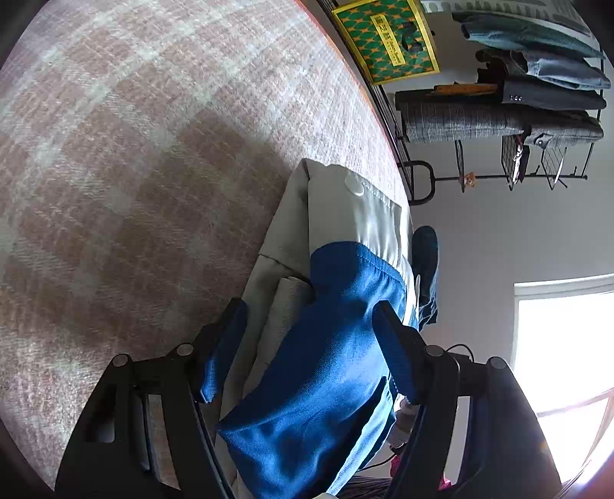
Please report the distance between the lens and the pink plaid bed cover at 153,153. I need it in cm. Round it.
9
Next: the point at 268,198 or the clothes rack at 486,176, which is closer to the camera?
point at 268,198
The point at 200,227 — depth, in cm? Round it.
12
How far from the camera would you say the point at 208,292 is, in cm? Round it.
12
